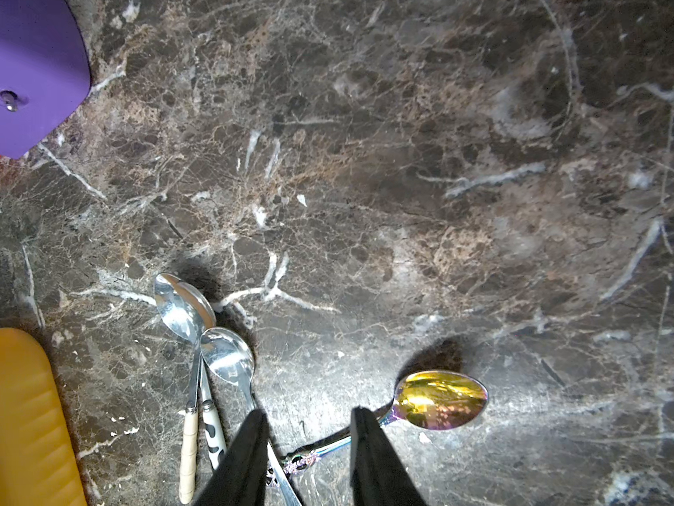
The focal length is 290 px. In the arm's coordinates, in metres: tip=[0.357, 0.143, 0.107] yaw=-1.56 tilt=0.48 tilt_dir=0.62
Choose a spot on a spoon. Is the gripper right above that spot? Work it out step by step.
Spoon: at (225, 349)
Spot straight below the gripper: (349, 327)
Error right in the image ≈ -0.082 m
Error up in the image ≈ -0.019 m
Image right, in the arm's axes = (cos(yaw), sin(yaw)) = (cos(-1.56), sin(-1.56)) = (0.011, -1.000)
Image up, in the arm's axes = (-sin(yaw), cos(yaw)) = (1.000, 0.011)
Move = error right × image right + error up × image up = -0.082 × (0.011, -1.000) + (-0.019) × (1.000, 0.011) = (-0.020, 0.082) m
New position = tip + move = (0.357, 0.143) + (-0.020, 0.082) = (0.337, 0.225) m
Length of the move = √((-0.020)² + 0.082²) = 0.084 m
Lined up (within 0.02 m)? 0.084 ≥ 0.02, so no
